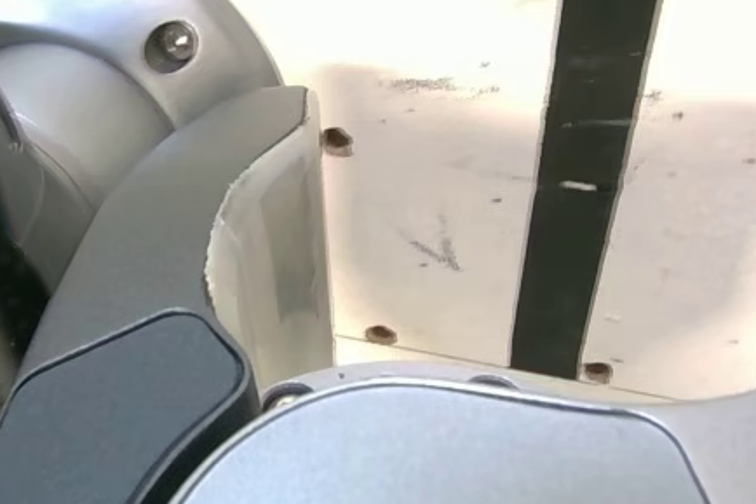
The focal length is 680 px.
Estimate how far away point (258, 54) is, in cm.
17.3
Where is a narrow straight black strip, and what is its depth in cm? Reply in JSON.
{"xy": [600, 107], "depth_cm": 16.1}
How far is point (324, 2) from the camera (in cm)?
16.7
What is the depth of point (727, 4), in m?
0.142
